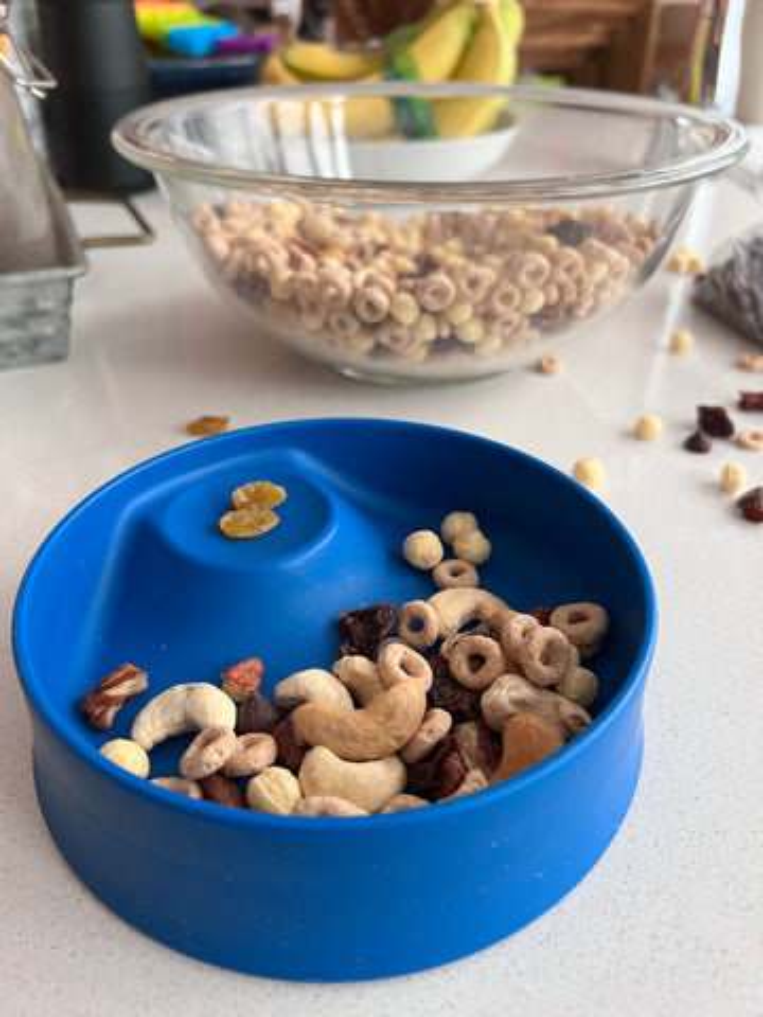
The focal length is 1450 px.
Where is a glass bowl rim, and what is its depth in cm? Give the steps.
Location: (397, 189)
Opposite edges: (111, 138), (747, 145)
Size in the image = √((747 - 111)² + (145 - 138)²) = 636 px
True size ≈ 24.0 cm
Distance = focal length · true size / size in the image = 1450 · 24.0 / 636 = 54.7 cm
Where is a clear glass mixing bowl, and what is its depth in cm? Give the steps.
Location: (424, 210)
Opposite edges: (170, 204), (685, 210)
Size in the image = √((685 - 170)² + (210 - 204)²) = 515 px
True size ≈ 20.8 cm
Distance = focal length · true size / size in the image = 1450 · 20.8 / 515 = 58.6 cm
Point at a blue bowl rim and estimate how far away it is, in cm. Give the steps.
Location: (331, 825)
Opposite edges: (20, 659), (655, 640)
Size in the image = √((655 - 20)² + (659 - 640)²) = 635 px
True size ≈ 16.0 cm
Distance = focal length · true size / size in the image = 1450 · 16.0 / 635 = 36.5 cm
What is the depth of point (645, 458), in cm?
57.6
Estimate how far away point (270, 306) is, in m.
0.591
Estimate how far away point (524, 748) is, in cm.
39.5
